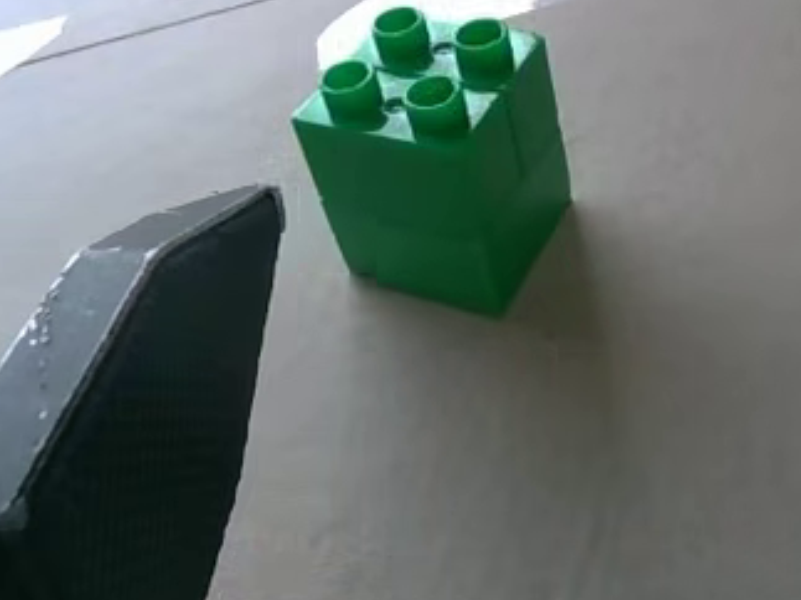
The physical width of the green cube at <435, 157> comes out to 50mm.
